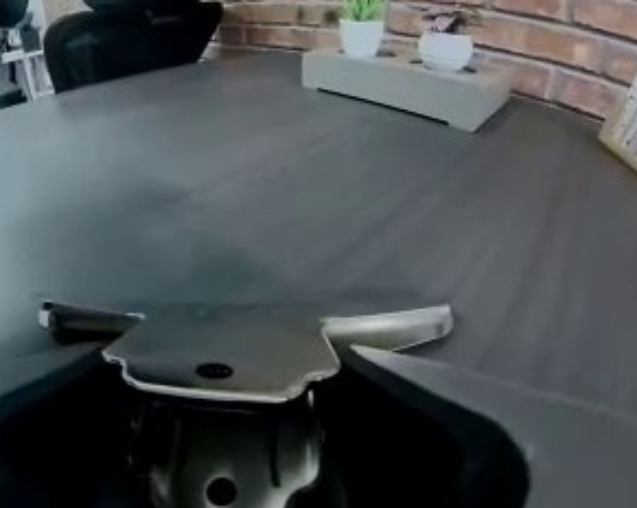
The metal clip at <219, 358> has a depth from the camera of 10 centimetres.
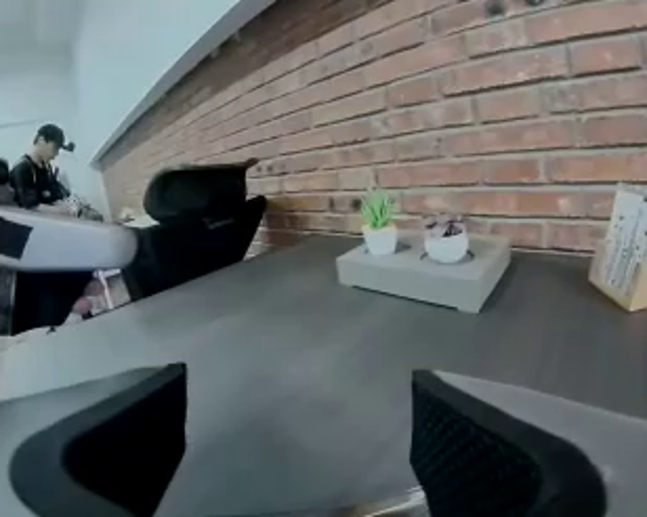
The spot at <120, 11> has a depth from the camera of 123 centimetres.
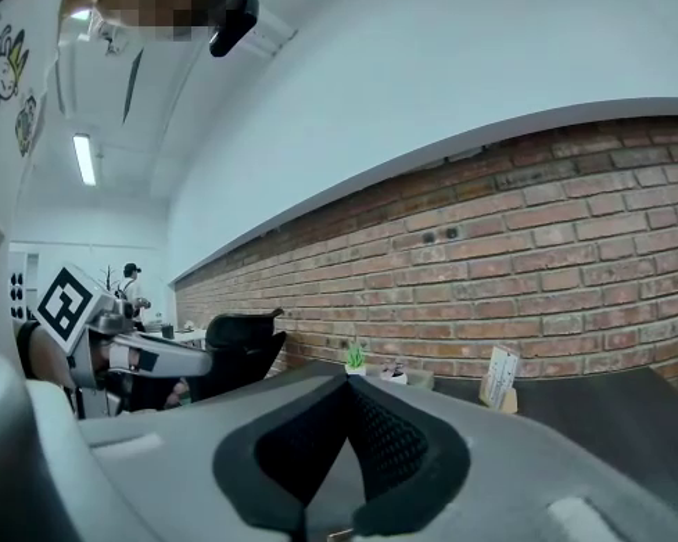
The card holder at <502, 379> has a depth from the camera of 35 centimetres.
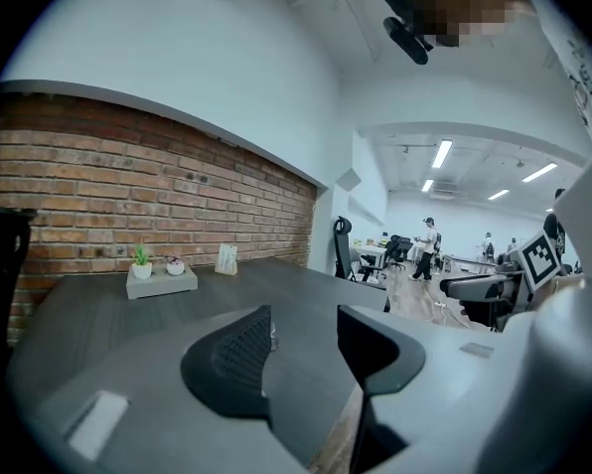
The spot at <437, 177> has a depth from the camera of 303 centimetres.
